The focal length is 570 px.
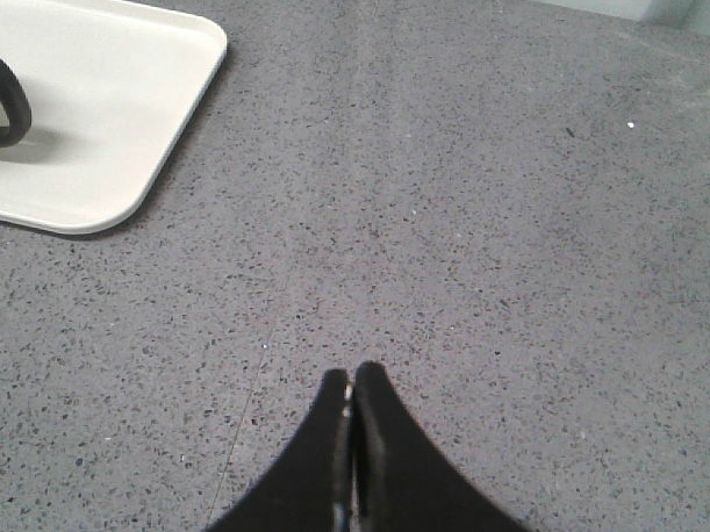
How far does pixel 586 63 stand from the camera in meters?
0.474

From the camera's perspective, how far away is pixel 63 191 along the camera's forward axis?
1.118 feet

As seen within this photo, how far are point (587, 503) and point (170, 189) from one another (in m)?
0.282

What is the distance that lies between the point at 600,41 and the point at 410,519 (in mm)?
529

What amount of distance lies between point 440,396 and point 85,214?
0.738 ft

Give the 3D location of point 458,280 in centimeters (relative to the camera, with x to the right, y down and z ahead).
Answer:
(6.0, 0.8, 32.8)

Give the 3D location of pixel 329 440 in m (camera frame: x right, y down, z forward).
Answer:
(-0.004, 0.026, 0.085)

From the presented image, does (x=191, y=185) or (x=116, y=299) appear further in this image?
(x=191, y=185)

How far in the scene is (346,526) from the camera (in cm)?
6.5

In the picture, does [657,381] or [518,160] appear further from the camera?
[518,160]

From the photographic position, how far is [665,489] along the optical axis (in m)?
0.267

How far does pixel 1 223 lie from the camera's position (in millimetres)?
326

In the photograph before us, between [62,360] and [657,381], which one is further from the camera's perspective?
[657,381]

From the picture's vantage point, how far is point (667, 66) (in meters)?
0.482

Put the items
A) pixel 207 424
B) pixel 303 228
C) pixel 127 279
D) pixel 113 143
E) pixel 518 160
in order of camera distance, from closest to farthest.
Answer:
pixel 207 424, pixel 127 279, pixel 303 228, pixel 113 143, pixel 518 160

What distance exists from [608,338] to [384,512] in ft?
0.920

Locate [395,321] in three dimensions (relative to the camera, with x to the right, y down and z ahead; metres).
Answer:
(0.022, 0.030, 0.309)

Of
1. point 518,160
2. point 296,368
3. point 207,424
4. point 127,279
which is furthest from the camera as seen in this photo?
point 518,160

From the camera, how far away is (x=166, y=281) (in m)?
0.311

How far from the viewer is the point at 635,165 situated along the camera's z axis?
0.402 metres

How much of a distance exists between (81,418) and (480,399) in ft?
0.618

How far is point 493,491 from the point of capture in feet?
0.852

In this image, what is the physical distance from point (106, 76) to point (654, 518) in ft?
1.398
